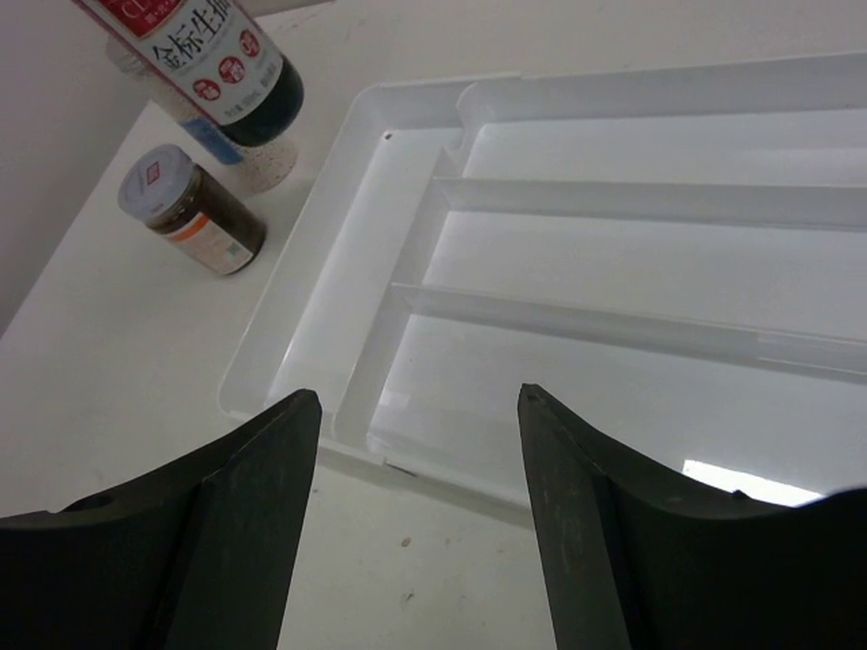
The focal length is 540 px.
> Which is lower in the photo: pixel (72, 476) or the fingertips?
pixel (72, 476)
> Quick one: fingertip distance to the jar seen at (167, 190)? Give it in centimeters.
30.9 cm
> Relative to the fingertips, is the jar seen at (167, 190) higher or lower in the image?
higher
